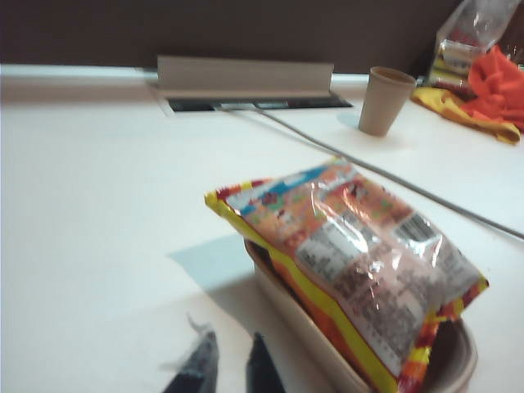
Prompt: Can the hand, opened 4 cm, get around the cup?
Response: no

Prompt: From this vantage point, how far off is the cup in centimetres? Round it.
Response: 60

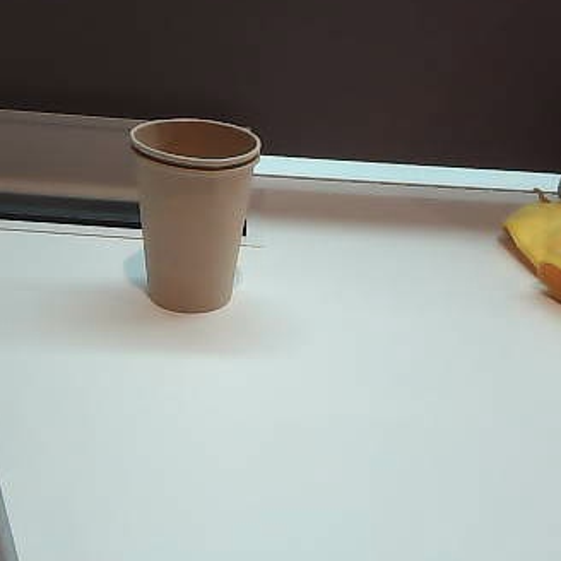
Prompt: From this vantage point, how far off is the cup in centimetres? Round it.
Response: 41

